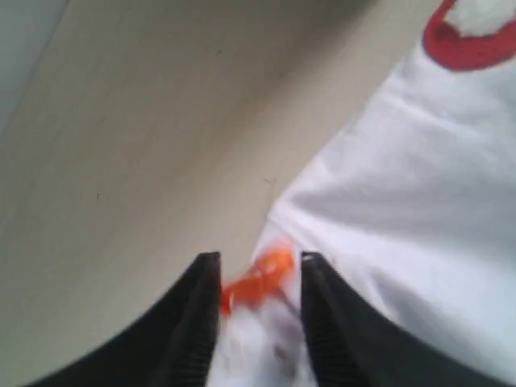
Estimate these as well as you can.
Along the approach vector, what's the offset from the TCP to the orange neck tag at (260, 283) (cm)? Roughly 11.8 centimetres.
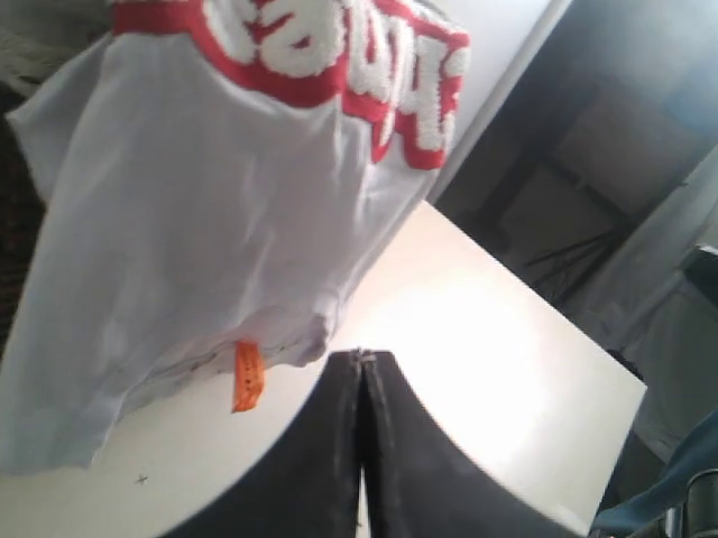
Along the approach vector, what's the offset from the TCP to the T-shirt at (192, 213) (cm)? Roughly 13.6 centimetres.
